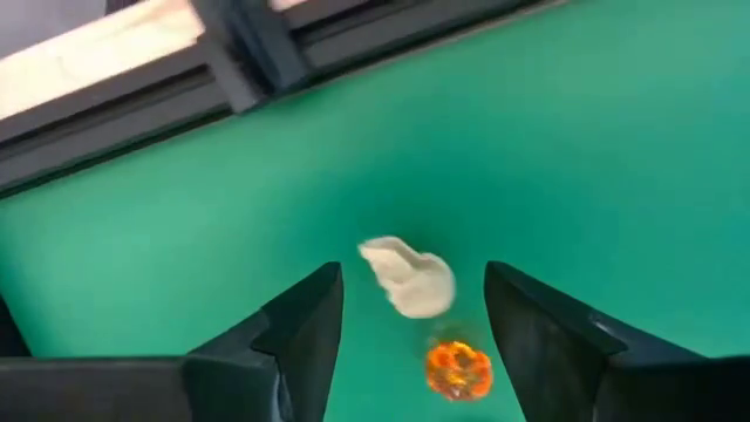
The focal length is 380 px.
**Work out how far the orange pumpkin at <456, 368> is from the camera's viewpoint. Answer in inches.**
About 4.9 in.

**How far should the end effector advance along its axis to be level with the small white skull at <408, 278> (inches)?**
About 0.2 in.

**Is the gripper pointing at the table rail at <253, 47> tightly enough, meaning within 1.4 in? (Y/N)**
N.

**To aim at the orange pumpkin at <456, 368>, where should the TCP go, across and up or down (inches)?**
Right by 0.6 in, then down by 1.4 in.

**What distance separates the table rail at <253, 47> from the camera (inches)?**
About 3.5 in.

